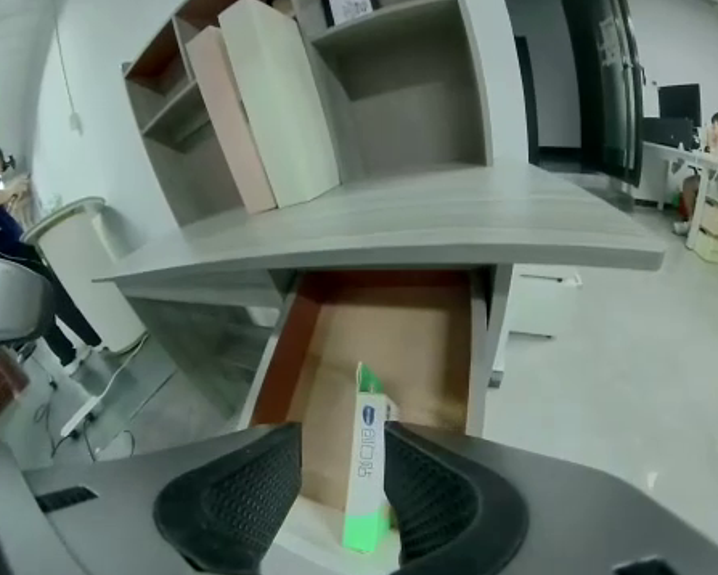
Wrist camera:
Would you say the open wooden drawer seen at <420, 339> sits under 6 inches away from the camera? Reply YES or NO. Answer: NO
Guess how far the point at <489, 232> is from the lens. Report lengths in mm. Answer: 118 millimeters
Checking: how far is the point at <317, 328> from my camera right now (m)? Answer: 0.283 meters
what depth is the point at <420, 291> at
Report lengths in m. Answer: 0.268 meters
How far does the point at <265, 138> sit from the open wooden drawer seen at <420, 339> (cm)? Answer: 33.7 centimeters
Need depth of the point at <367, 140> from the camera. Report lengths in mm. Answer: 485 millimeters
